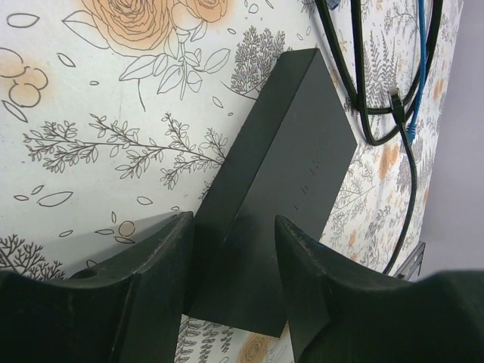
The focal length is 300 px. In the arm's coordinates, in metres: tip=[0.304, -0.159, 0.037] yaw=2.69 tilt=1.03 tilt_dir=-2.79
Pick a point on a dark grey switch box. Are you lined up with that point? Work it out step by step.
Dark grey switch box: pixel (284, 168)
Spot straight below the gripper: (233, 220)
Offset right in the image ≈ 0.034 m
Offset up in the image ≈ 0.023 m
Image right, in the arm's axes = (cos(yaw), sin(yaw)) = (cos(2.69), sin(2.69)) = (-0.900, 0.436)
Image up, in the arm's axes = (-sin(yaw), cos(yaw)) = (-0.436, -0.900)
Move = offset right × image right + offset up × image up = 0.034 × (-0.900, 0.436) + 0.023 × (-0.436, -0.900) = (-0.041, -0.006) m
Goal = tip + move = (0.304, -0.159) + (-0.041, -0.006) = (0.263, -0.165) m
Length of the move = √((-0.041)² + (-0.006)²) = 0.041 m
Lined up (within 0.02 m)? 0.041 ≥ 0.02, so no
